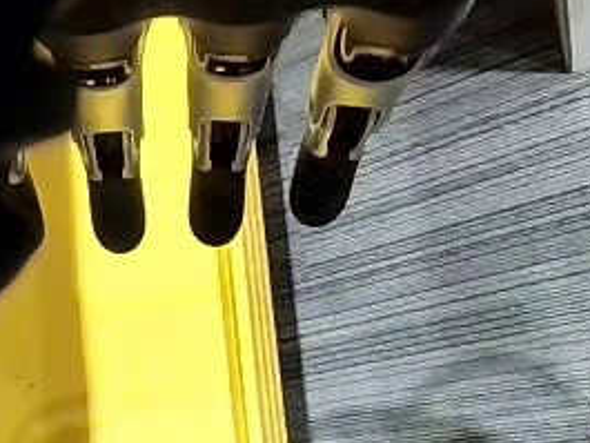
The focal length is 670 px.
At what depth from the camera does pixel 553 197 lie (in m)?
0.606

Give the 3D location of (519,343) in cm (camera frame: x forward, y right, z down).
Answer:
(57.5, 18.1, 10.2)

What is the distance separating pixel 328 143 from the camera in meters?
0.148

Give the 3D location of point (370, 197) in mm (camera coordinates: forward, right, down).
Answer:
(665, 68, -21)

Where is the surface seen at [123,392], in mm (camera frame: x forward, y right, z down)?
(494, -132, 131)

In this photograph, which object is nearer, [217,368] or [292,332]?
[217,368]

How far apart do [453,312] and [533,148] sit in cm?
15.1

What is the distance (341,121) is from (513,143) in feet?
1.705

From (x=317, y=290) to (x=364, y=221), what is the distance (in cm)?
7.7

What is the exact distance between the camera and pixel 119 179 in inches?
6.01

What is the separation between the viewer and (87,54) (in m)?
0.107

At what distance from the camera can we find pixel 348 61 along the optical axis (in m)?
0.121

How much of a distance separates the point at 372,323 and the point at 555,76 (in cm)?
25.2

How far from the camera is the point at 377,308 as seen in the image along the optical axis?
2.057ft

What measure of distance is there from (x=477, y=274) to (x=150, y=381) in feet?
0.967

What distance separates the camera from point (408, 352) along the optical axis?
23.80 inches

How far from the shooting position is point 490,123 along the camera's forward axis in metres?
0.643

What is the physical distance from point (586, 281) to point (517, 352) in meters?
0.075

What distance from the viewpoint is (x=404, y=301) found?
620mm
